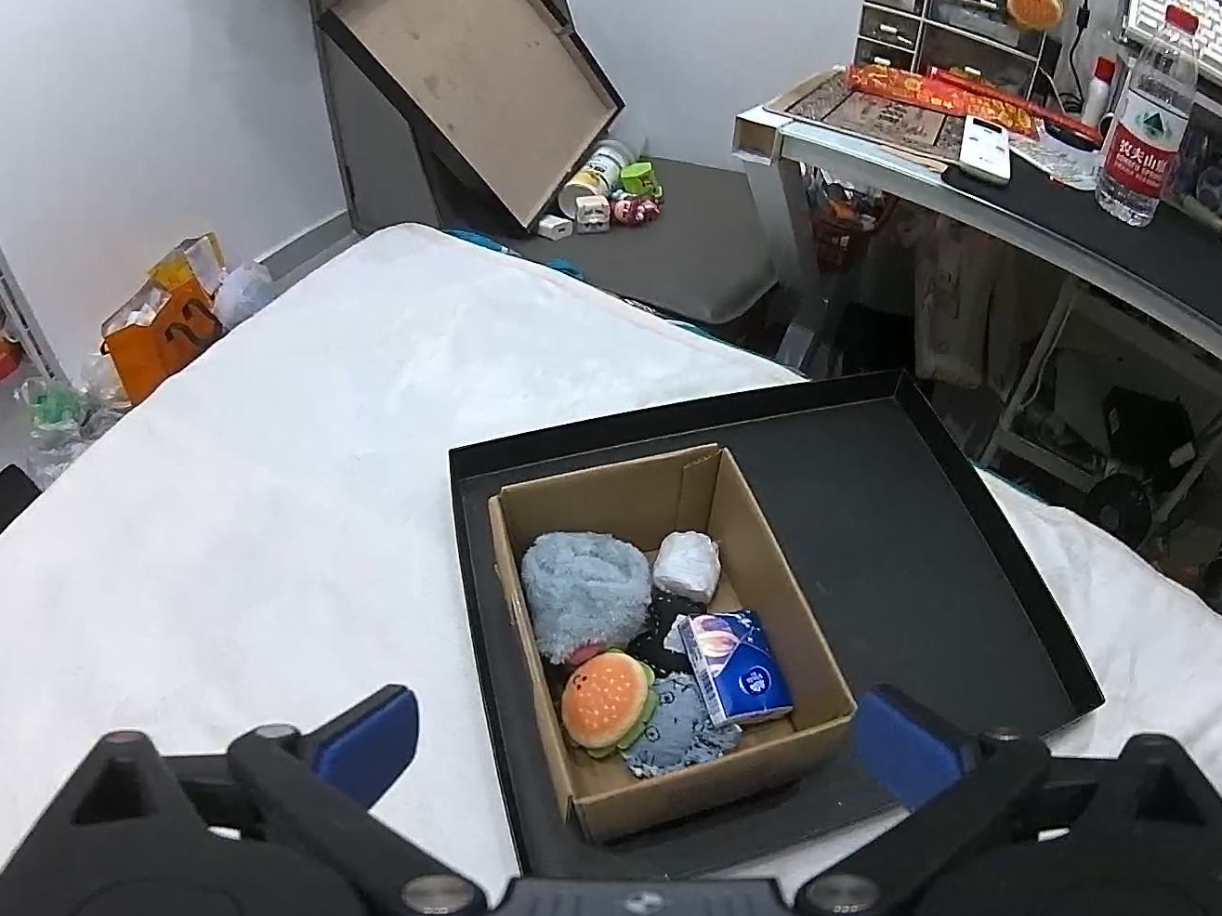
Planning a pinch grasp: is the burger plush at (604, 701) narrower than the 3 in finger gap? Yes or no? yes
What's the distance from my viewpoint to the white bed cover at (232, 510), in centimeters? approximately 54.4 cm
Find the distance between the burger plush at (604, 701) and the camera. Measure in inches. approximately 15.5 in
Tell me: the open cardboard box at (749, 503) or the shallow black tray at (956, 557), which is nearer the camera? the open cardboard box
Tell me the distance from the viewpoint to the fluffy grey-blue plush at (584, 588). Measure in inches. approximately 16.0 in
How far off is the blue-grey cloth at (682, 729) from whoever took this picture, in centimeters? approximately 40.3 cm
